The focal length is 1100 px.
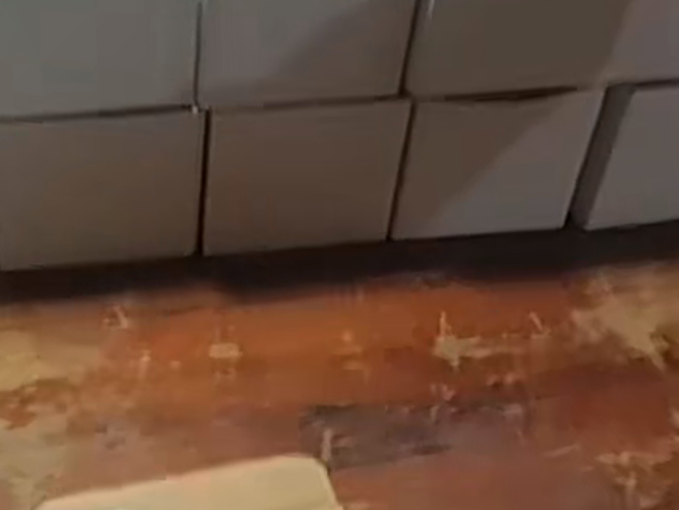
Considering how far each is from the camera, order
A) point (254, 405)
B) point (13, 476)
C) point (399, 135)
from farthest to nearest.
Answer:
point (399, 135), point (254, 405), point (13, 476)

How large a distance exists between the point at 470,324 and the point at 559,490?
0.093 metres

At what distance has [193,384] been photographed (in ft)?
1.508

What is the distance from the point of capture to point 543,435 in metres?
0.463

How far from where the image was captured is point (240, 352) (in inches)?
18.79

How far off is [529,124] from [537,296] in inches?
3.16

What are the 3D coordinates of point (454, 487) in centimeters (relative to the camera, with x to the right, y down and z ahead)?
(4.3, 8.8, 43.3)

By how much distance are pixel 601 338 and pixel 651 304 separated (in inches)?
1.53

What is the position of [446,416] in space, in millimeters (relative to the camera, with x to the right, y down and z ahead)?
(43, 66, 463)

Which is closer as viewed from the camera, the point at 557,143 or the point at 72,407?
the point at 72,407

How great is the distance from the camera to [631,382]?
0.494 m

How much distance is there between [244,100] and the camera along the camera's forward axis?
18.73 inches

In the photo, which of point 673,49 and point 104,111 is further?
point 673,49

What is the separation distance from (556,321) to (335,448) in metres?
0.134

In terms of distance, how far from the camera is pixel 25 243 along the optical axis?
0.490 meters

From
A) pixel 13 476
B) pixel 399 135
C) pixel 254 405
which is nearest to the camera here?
pixel 13 476

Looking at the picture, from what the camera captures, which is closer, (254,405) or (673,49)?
(254,405)

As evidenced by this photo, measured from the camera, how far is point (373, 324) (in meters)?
0.499

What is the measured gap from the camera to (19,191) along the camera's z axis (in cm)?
47.2

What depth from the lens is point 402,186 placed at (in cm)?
52.9

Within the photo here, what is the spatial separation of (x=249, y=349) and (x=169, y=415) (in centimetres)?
5.2

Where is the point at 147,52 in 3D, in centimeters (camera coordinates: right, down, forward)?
(-7.9, -8.4, 45.0)

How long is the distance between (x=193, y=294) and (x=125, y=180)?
0.061 metres
